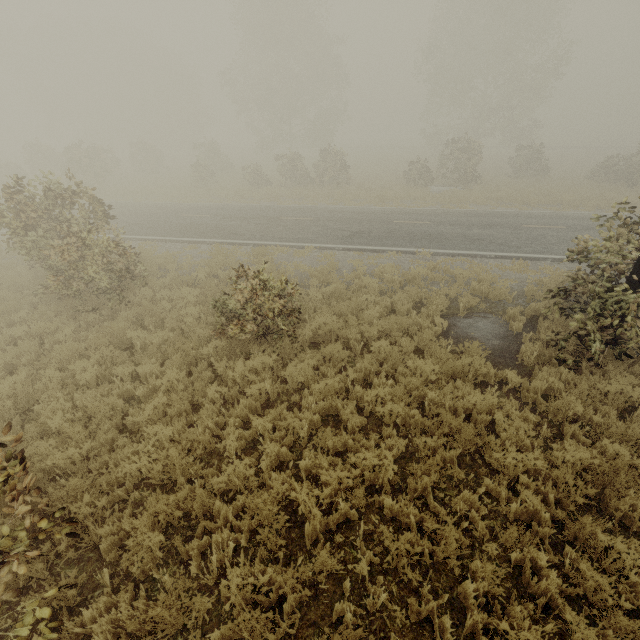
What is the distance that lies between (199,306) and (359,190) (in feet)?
59.7

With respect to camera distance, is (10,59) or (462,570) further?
(10,59)

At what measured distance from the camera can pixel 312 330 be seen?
25.5ft

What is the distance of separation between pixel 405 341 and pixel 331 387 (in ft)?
8.55

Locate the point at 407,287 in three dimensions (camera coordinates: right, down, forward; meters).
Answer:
(2.65, -0.98, 9.68)

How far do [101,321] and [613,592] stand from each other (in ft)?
37.3

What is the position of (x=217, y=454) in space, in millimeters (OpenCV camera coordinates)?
(-1745, 2290, 5449)

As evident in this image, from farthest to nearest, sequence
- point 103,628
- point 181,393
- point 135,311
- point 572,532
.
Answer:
point 135,311
point 181,393
point 572,532
point 103,628

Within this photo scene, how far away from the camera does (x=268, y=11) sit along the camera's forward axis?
3247 centimetres

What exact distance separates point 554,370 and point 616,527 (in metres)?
3.13

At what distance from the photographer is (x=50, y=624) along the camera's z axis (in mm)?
3332

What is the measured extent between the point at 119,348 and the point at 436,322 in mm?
8065

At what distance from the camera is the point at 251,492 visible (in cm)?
488

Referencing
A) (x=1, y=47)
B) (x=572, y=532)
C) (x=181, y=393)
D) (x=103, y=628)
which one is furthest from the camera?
(x=1, y=47)

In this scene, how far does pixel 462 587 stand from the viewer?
3.68 meters

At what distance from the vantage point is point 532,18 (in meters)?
28.0

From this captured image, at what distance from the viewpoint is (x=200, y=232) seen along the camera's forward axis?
1527 centimetres

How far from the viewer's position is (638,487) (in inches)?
177

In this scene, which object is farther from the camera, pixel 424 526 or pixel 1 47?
pixel 1 47

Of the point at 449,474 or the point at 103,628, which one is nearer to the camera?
the point at 103,628

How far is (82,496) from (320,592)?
139 inches

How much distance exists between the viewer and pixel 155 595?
3832mm
